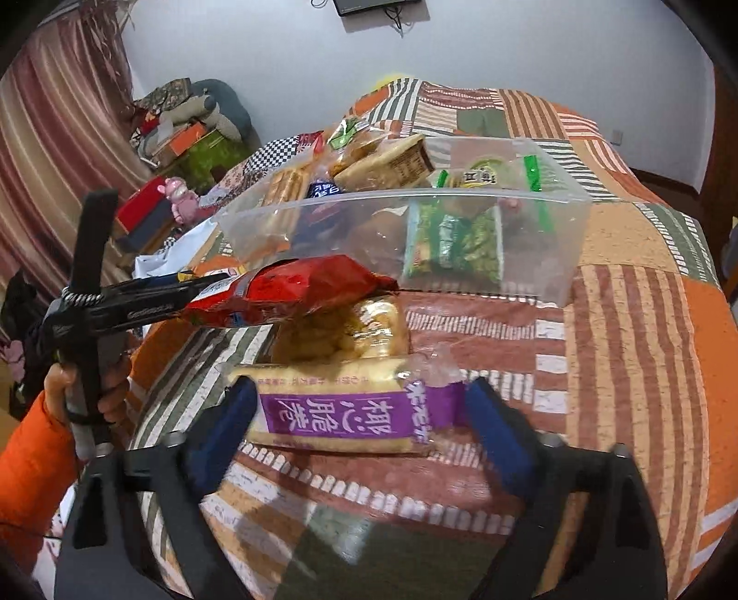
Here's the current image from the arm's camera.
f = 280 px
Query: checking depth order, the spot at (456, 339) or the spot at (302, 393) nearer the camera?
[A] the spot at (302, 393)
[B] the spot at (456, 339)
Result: [A]
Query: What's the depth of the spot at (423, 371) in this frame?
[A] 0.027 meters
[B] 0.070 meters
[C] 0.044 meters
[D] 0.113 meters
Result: [D]
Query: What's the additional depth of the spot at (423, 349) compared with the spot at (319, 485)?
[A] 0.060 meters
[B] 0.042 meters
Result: [B]
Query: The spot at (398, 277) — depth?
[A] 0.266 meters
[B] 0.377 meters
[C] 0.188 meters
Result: [C]
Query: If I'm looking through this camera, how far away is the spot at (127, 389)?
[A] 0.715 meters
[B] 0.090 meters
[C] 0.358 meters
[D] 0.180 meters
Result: [D]
